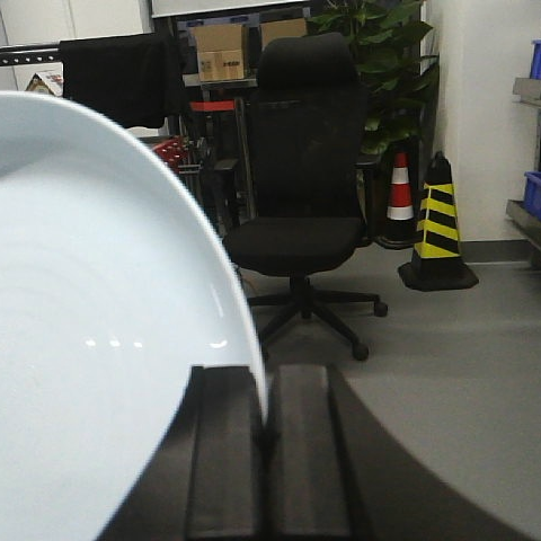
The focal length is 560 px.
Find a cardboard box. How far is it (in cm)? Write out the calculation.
Pixel: (220, 42)
Opposite edges: (219, 25), (222, 79)
Size in pixels = sqrt((222 - 219)^2 + (79 - 25)^2) = 54 px
Actual size: about 28.9 cm
Depth = focal length * actual size / size in pixels = 560 * 28.9 / 54 = 299.7 cm
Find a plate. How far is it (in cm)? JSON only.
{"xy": [68, 278], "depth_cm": 16.4}
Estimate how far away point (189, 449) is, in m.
0.087
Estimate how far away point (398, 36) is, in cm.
268.4
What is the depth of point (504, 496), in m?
1.389
